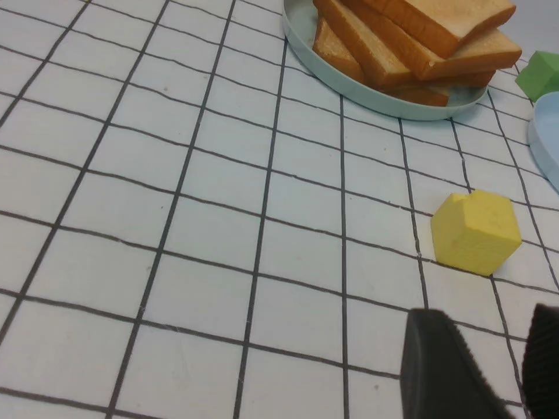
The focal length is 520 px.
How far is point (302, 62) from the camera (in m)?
0.408
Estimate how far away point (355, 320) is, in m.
0.259
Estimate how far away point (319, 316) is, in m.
0.254
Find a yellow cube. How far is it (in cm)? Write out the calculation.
Pixel: (474, 233)
Edge pixels: (431, 218), (521, 243)
Size in pixels = √((521 - 431)² + (243 - 218)²) = 93 px
True size ≈ 5.3 cm
Depth = focal length · true size / size in pixels = 520 · 5.3 / 93 = 29.6 cm
